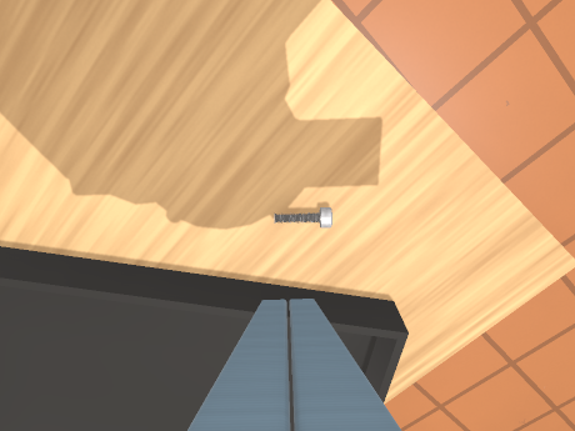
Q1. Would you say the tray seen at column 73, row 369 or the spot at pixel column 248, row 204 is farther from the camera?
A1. tray seen at column 73, row 369

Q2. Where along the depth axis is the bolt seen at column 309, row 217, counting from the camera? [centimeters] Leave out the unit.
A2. 13.7

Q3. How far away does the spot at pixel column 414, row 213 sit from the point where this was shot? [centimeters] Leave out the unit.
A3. 14.2

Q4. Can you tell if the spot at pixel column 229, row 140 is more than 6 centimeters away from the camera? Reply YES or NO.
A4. YES

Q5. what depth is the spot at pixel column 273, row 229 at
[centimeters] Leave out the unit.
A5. 14.3

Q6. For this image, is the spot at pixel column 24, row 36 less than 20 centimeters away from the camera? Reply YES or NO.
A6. YES

